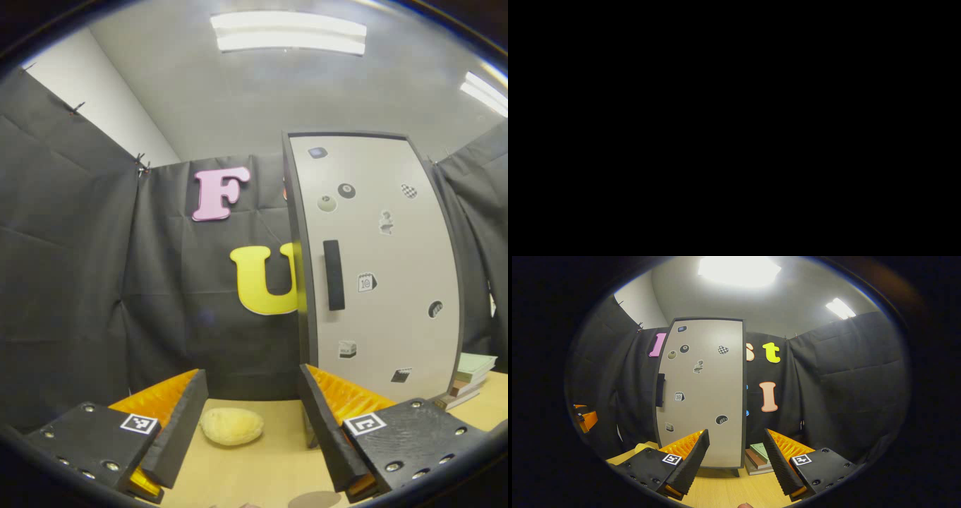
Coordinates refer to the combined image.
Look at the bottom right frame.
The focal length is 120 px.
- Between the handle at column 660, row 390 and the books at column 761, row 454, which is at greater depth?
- the books
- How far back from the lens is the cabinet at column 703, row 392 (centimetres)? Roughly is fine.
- ~39 centimetres
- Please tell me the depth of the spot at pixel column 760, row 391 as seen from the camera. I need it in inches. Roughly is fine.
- ~40 inches
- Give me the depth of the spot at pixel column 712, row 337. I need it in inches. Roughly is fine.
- ~17 inches
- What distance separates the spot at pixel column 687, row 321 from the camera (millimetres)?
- ~430 millimetres
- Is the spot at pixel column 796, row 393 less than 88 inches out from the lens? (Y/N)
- Y
